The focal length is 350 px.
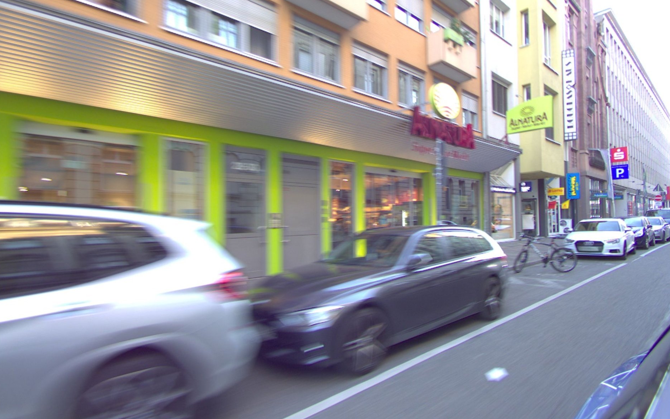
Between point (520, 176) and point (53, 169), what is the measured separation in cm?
2595

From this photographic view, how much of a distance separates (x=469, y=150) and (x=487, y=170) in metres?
3.25

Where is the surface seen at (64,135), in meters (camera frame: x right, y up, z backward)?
(-4.69, 1.24, -6.02)

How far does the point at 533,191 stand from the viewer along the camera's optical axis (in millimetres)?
21241

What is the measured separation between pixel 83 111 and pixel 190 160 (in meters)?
2.44

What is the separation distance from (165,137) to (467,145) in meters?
8.73

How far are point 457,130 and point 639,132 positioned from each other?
45054 millimetres

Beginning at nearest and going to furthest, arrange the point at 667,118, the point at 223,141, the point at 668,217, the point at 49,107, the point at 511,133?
the point at 49,107 < the point at 223,141 < the point at 511,133 < the point at 668,217 < the point at 667,118

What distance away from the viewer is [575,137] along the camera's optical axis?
2276 cm

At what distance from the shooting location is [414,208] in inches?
573

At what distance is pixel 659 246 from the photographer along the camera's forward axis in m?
16.1

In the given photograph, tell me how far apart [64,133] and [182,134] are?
6.36 ft

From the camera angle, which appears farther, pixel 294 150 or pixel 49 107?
pixel 294 150

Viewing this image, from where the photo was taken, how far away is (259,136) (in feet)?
27.0

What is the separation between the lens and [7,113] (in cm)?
534

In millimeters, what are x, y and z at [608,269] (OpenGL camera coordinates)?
(7441, -1572, -9823)

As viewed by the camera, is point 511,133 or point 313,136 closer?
point 313,136

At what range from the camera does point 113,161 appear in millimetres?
10396

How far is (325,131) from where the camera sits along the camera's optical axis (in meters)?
8.70

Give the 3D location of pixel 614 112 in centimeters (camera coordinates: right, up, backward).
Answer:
(2553, 857, -3296)

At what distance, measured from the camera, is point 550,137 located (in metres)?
18.3

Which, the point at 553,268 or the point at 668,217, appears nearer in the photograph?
the point at 553,268

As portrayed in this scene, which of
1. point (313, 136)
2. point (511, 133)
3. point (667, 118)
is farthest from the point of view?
point (667, 118)
